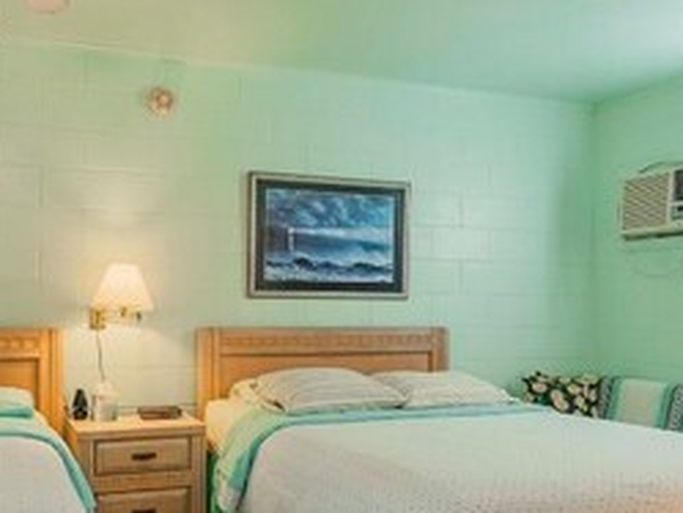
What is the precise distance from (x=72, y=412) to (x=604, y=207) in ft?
10.9

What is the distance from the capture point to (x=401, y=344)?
457cm

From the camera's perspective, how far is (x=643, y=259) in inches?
190

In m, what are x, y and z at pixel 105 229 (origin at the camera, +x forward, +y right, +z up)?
(4.05, -1.16, 0.12)

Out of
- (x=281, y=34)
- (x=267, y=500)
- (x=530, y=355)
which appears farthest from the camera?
(x=530, y=355)

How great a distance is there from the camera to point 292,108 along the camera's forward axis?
4493 millimetres

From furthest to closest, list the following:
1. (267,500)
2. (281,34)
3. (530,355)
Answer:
1. (530,355)
2. (281,34)
3. (267,500)

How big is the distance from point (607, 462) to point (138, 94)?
9.21ft

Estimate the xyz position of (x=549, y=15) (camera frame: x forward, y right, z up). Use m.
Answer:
(3.70, 0.87, 1.00)

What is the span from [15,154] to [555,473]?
285cm

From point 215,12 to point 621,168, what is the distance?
264cm

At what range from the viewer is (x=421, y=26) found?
3.84m

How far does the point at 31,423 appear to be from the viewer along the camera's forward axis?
3165 millimetres

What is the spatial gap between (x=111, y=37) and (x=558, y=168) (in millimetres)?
2702

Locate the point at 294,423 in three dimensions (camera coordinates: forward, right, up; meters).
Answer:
(3.39, -0.20, -0.70)

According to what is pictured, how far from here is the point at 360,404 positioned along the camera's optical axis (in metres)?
3.69

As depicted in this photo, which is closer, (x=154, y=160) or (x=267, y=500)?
(x=267, y=500)

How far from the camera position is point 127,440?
3.55 m

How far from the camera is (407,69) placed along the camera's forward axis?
450 centimetres

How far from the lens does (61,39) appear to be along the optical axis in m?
3.96

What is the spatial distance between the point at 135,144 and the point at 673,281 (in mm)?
2949

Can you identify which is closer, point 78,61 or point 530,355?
point 78,61
